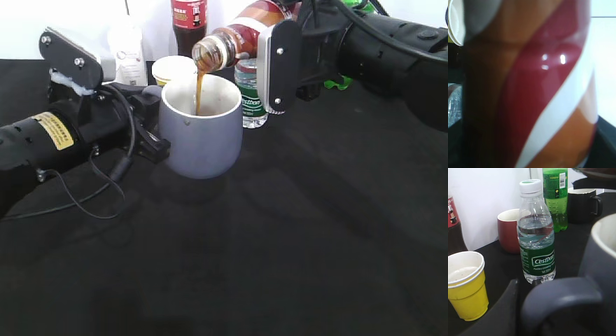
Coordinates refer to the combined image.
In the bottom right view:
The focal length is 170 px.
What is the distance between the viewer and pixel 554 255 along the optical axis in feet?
0.932

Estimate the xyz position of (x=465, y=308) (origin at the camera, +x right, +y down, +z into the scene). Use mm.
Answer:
(-90, 77, 234)

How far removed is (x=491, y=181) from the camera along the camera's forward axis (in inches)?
15.70

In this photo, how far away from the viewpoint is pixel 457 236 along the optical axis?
11.74 inches

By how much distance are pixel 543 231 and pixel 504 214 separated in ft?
0.602

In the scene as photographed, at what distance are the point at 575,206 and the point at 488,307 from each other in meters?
0.353

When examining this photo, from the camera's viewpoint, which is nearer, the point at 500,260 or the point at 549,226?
the point at 549,226

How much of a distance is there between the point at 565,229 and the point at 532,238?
237mm

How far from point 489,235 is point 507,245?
8.9 cm

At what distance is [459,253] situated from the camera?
0.258 metres

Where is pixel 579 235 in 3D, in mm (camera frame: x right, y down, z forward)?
(118, -42, 435)

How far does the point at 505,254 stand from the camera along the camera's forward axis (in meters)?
0.388

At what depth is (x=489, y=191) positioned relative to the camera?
403mm

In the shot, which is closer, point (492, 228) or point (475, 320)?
point (475, 320)

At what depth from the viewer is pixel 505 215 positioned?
15.86 inches

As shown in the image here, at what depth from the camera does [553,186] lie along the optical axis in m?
0.406

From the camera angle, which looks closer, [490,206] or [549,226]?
[549,226]
